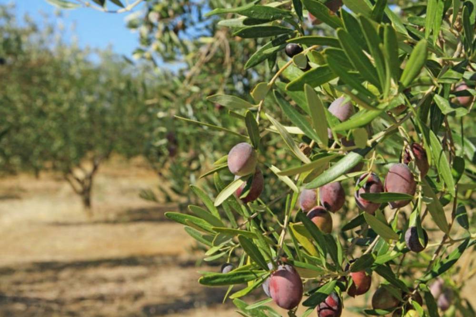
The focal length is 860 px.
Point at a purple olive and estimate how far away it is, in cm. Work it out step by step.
Pixel: (400, 183)
Opposite edges: (400, 163), (400, 207)
Size in the image = 207 − 163 = 44 px
True size ≈ 2.5 cm
Depth = focal length × true size / size in the image = 860 × 2.5 / 44 = 48.9 cm
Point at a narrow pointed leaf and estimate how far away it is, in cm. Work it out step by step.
Pixel: (339, 168)
Opposite edges: (307, 188), (371, 147)
Size in the image = √((371 − 307)² + (188 − 147)²) = 76 px
True size ≈ 4.1 cm
Depth = focal length × true size / size in the image = 860 × 4.1 / 76 = 46.4 cm
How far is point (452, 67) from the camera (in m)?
0.503
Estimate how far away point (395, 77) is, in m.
0.420
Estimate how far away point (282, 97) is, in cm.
50.3
